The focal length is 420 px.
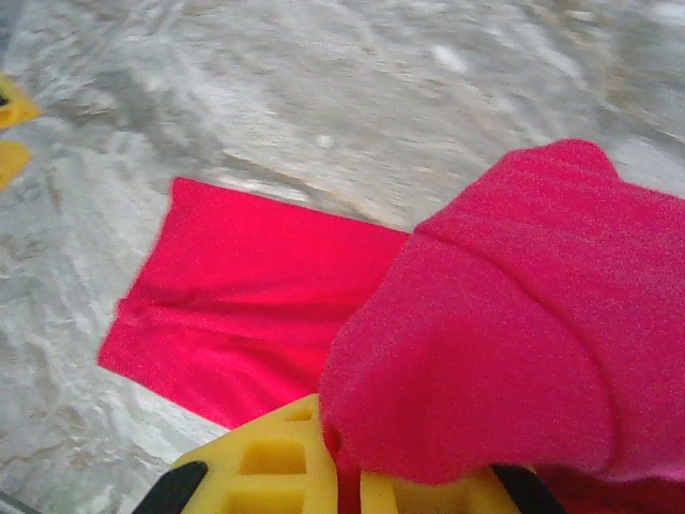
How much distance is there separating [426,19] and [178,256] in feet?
0.90

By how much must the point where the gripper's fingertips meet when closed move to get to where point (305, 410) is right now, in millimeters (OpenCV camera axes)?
(-9, -5, -11)

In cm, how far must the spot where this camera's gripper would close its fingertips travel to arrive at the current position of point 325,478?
3.4

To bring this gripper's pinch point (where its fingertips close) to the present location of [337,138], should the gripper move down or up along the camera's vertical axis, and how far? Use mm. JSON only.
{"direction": "up", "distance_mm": 129}

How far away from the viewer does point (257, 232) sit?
32.7 cm

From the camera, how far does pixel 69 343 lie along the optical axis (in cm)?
36.3

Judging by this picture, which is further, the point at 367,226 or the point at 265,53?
the point at 265,53

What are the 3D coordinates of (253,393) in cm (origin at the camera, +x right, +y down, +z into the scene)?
(-6.7, 10.1, 30.9)

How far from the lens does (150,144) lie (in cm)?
37.1

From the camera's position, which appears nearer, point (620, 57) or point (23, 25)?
point (620, 57)

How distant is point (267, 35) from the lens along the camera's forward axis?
35.8 centimetres

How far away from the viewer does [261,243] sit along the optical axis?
0.33 meters

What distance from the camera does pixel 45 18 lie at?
420 millimetres

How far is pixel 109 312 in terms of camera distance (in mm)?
358

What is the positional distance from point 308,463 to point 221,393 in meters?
0.27

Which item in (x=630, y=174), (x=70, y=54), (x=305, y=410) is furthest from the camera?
(x=70, y=54)

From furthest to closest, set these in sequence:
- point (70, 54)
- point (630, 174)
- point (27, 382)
point (70, 54) > point (27, 382) > point (630, 174)

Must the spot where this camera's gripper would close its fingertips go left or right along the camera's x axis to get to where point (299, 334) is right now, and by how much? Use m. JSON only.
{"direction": "left", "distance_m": 0.034}

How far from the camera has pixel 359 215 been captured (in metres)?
0.32

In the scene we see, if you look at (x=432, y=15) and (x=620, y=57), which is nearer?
(x=620, y=57)

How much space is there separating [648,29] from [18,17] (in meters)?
0.57

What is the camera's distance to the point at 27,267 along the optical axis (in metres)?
0.39

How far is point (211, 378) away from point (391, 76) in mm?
272

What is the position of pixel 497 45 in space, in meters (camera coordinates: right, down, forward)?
(0.115, -0.159, 0.311)

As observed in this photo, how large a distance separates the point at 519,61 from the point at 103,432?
0.44 metres

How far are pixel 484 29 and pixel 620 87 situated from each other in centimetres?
10.5

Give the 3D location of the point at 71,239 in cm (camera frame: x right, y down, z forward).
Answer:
(-24.9, -1.7, 37.8)
